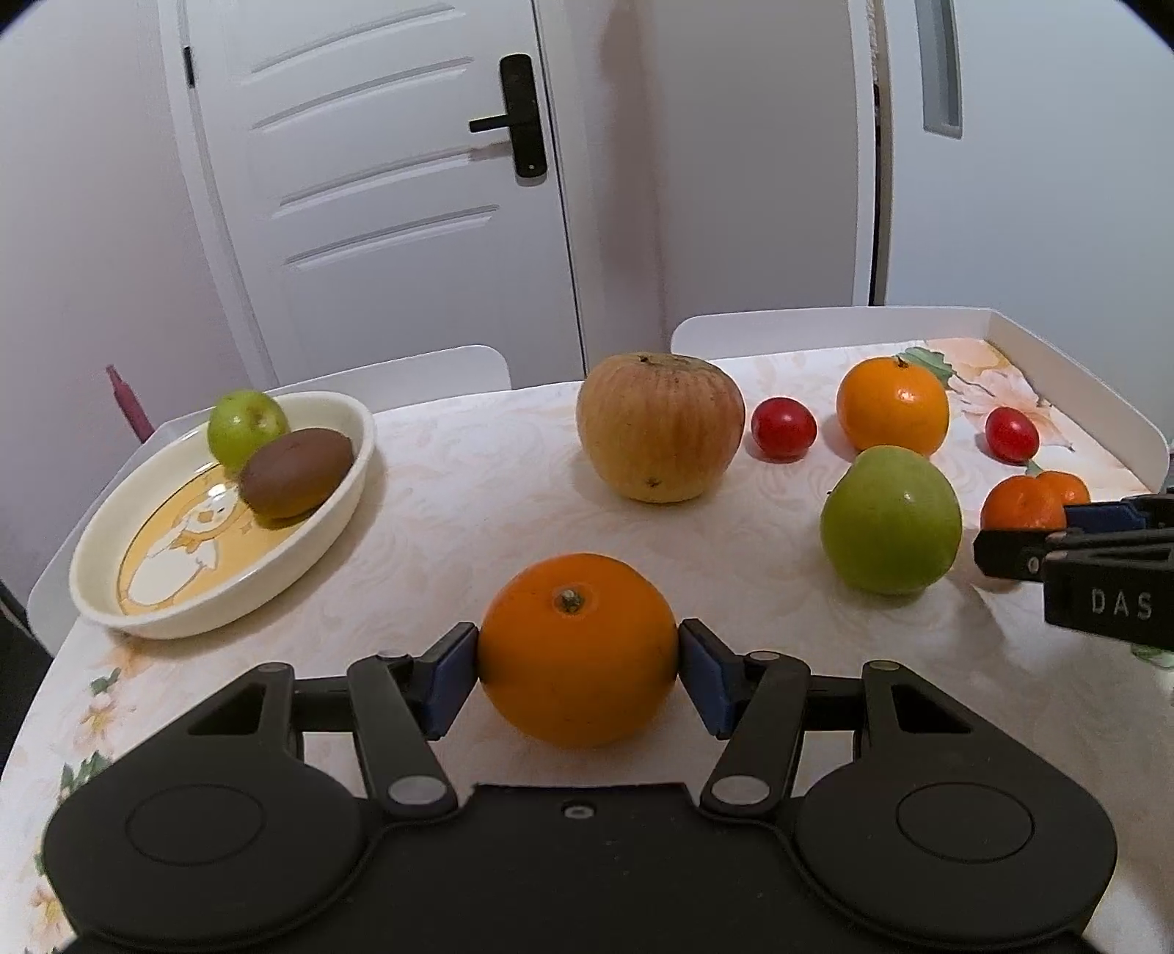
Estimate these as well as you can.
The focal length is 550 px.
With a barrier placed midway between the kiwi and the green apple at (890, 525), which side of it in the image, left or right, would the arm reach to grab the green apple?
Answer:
right
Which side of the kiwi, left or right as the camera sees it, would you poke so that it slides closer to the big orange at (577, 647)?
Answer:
left
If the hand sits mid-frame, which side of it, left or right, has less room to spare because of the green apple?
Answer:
right
